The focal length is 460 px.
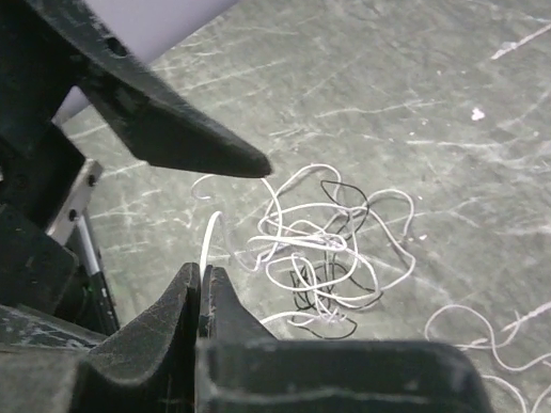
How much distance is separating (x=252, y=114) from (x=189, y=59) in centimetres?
14.0

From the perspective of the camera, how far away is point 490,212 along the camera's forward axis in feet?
1.446

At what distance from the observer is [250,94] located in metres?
0.568

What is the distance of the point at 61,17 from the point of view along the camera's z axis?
0.166 m

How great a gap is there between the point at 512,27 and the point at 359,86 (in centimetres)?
15.8

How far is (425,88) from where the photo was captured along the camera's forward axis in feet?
1.654

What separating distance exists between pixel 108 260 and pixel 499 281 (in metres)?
0.412

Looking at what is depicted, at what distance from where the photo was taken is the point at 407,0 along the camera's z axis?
21.64 inches

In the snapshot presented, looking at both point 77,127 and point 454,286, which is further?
point 77,127

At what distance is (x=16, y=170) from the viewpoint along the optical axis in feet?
0.604

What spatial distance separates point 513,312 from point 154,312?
15.23 inches

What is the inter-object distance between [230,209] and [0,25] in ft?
1.213

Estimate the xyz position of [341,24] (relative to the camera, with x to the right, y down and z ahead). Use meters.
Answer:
(0.076, -0.217, 0.566)

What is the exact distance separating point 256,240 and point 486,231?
0.217 metres

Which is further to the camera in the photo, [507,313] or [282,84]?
[282,84]

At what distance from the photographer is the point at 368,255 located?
0.457 meters

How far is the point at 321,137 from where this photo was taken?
0.518m

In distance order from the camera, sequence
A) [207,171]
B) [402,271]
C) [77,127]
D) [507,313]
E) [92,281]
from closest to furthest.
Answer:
[207,171] → [507,313] → [402,271] → [92,281] → [77,127]

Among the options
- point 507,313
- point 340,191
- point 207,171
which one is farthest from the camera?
point 340,191

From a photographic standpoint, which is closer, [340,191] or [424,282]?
[424,282]

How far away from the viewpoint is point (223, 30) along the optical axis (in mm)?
620

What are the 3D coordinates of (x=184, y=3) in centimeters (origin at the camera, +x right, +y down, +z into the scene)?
(-12.4, -27.2, 61.4)

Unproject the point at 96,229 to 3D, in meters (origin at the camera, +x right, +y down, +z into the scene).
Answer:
(-0.226, 0.029, 0.563)
